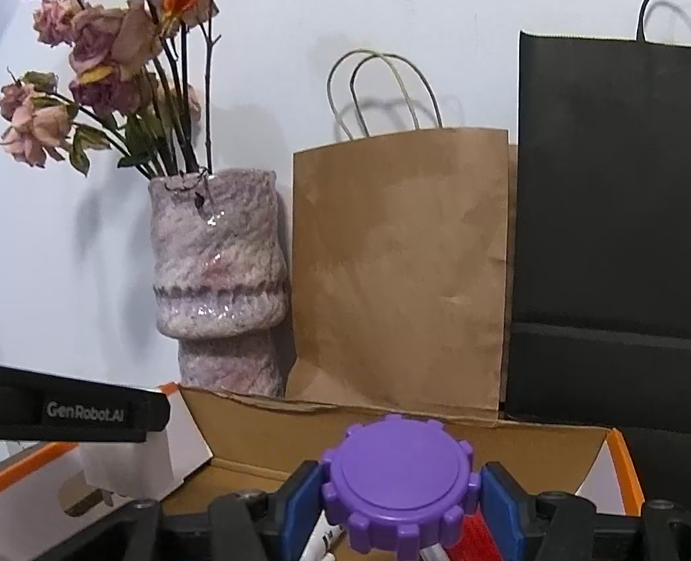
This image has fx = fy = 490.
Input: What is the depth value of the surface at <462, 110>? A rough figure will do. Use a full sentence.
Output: The surface at <462, 110> lies at roughly 41 centimeters from the camera.
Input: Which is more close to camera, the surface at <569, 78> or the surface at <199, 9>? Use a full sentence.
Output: Of the surface at <569, 78> and the surface at <199, 9>, the camera is closer to the surface at <569, 78>.
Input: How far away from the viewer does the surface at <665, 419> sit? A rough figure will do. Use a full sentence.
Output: Looking through the camera, the surface at <665, 419> is about 26 centimeters away.
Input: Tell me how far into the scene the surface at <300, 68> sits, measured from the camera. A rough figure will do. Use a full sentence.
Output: The distance between the lens and the surface at <300, 68> is 48 centimeters.
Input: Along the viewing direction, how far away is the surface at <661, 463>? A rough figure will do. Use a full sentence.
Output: The camera sees the surface at <661, 463> at a depth of 26 centimeters.
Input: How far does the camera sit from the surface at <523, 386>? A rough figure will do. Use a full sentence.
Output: The surface at <523, 386> has a depth from the camera of 30 centimeters.
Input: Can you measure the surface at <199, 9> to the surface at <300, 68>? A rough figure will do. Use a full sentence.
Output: The surface at <199, 9> and the surface at <300, 68> are 17 centimeters apart.
